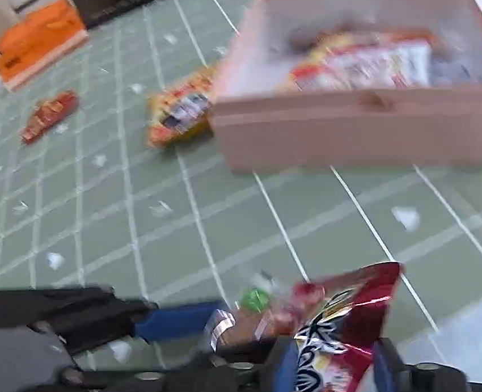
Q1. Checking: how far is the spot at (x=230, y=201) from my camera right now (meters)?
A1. 0.306m.

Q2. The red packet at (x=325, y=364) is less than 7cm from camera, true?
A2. No.

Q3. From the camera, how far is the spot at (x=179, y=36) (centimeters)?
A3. 52.4cm.

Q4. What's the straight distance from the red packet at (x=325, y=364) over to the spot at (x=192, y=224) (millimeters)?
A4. 198mm.

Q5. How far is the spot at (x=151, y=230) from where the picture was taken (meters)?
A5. 0.310m.

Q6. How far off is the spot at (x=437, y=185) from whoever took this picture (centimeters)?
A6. 26.1cm.

